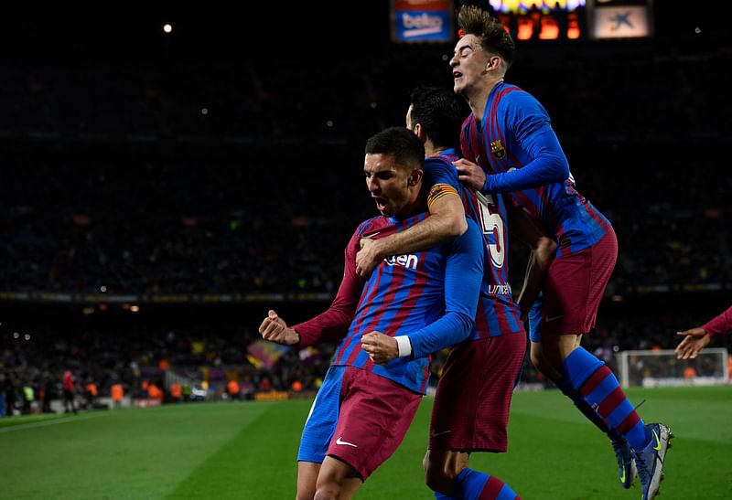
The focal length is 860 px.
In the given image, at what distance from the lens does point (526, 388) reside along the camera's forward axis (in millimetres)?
39406

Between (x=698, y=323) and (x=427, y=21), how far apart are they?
22.6 meters

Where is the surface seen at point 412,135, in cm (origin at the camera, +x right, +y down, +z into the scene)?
(21, -52, 388)

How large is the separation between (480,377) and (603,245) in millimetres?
1390

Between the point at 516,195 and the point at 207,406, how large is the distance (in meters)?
27.4

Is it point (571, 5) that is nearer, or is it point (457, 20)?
point (457, 20)

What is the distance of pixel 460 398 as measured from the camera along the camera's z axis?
13.8 feet

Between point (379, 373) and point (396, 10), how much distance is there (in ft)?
105

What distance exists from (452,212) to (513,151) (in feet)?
4.05

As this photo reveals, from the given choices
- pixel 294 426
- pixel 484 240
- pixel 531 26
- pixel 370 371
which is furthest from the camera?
pixel 531 26

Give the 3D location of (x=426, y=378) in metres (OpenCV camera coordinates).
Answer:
(0.27, 0.57, 3.82)

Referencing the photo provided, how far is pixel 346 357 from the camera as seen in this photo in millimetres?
3791

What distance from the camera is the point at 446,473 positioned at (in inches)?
165

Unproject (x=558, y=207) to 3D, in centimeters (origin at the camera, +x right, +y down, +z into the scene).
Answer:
(112, -25, 500)

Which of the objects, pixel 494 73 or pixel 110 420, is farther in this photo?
pixel 110 420

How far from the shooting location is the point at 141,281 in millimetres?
42969

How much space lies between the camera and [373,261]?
150 inches

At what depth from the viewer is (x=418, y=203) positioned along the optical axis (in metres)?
4.00

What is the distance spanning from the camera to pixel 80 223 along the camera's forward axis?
44.3 meters

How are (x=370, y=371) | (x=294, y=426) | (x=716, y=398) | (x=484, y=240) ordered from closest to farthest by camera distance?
(x=370, y=371) → (x=484, y=240) → (x=294, y=426) → (x=716, y=398)

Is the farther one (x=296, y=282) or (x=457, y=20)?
(x=296, y=282)

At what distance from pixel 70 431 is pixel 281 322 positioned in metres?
15.7

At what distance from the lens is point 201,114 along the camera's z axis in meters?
46.0
